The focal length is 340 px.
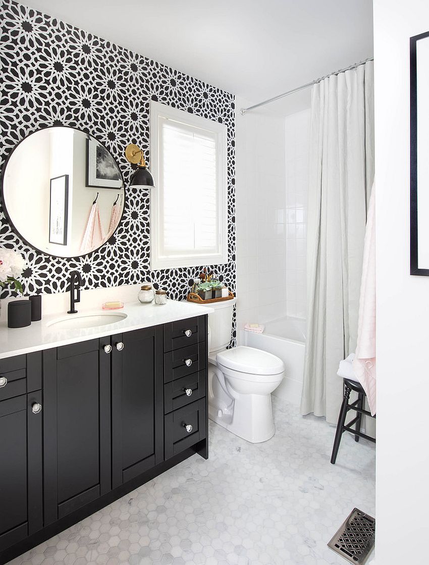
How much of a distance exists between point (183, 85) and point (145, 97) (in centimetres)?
40

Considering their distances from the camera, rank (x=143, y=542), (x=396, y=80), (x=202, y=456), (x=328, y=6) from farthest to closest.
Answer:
(x=202, y=456)
(x=328, y=6)
(x=143, y=542)
(x=396, y=80)

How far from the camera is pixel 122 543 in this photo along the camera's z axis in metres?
1.57

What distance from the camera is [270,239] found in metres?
3.51

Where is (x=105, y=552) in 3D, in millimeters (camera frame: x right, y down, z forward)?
(-483, 1190, 1523)

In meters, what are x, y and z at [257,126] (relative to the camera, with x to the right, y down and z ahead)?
(0.41, -1.48, 3.28)

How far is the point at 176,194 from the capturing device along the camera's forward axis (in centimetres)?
261

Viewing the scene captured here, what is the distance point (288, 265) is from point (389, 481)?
261 cm

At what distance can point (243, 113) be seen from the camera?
308 centimetres

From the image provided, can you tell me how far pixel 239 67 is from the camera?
2.53 metres

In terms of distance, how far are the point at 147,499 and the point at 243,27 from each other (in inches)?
107

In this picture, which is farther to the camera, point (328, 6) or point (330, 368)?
point (330, 368)

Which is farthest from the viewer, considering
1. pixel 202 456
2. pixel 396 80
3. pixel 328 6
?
pixel 202 456

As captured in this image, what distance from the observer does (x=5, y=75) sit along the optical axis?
1773mm

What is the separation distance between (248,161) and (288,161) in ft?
2.31

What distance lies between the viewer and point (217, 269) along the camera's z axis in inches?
116

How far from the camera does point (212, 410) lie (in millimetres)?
2717

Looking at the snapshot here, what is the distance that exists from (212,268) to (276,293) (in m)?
1.00

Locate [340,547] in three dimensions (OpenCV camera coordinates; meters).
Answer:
(0.55, 1.17, 1.52)

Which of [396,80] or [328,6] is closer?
[396,80]

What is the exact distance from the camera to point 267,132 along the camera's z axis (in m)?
3.41

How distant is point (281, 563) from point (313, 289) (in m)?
1.68

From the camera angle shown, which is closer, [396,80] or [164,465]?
[396,80]
